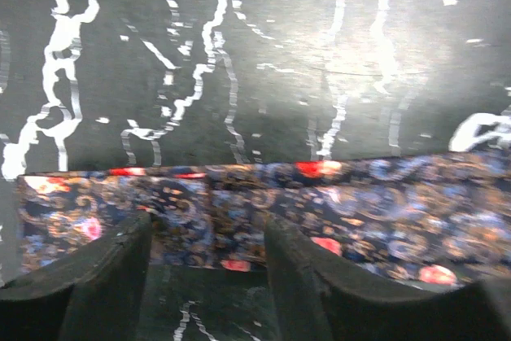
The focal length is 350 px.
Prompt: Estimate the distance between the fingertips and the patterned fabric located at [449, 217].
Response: approximately 10 cm

